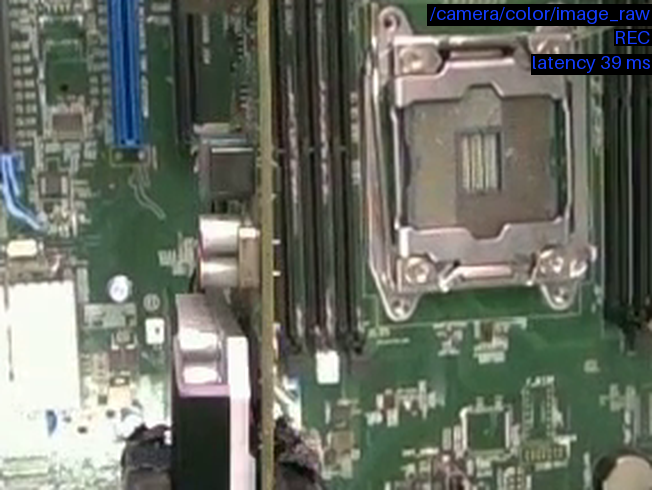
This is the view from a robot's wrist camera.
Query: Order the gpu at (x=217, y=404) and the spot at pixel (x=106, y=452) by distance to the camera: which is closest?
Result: the gpu at (x=217, y=404)
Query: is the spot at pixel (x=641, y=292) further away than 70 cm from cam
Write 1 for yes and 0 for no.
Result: 0
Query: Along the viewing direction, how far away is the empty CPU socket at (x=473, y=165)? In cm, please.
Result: around 30.8 cm
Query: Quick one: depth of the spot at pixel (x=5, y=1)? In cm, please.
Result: around 26.6 cm
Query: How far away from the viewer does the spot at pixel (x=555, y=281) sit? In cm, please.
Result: around 31.9 cm
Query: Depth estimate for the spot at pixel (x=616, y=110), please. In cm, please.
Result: around 31.5 cm
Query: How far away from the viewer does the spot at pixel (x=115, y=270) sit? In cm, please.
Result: around 28.6 cm
